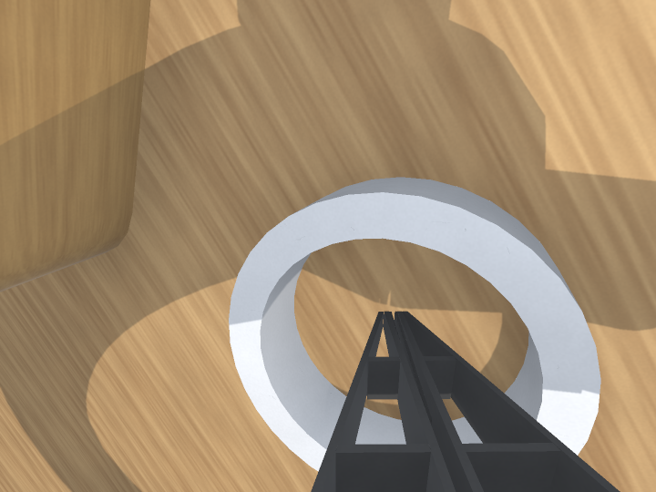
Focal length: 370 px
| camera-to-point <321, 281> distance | 0.126 m |
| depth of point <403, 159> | 0.104 m |
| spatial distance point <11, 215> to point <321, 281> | 0.093 m |
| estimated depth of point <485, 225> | 0.079 m |
